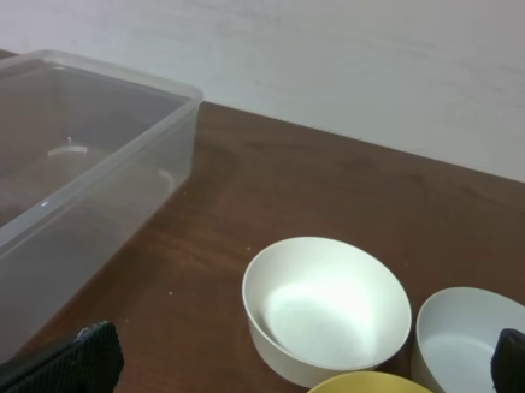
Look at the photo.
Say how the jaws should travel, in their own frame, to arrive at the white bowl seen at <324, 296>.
right 1.8 centimeters, then down 12.6 centimeters, then forward 19.6 centimeters
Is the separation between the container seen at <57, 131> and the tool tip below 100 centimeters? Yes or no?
yes
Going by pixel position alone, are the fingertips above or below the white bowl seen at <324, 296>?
below
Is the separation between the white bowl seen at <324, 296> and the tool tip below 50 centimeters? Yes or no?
yes
